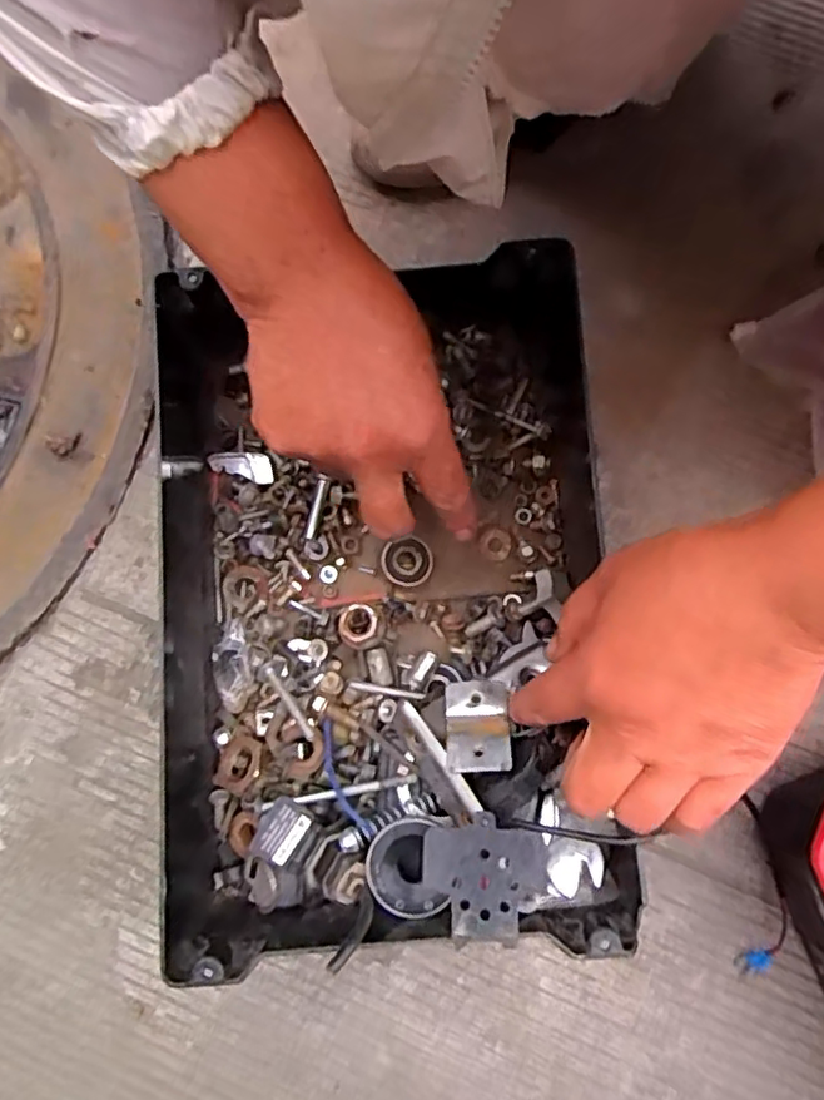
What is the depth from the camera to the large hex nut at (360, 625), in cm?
41.8
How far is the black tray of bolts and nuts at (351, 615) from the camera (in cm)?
39.1
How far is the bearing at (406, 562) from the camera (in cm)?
42.8
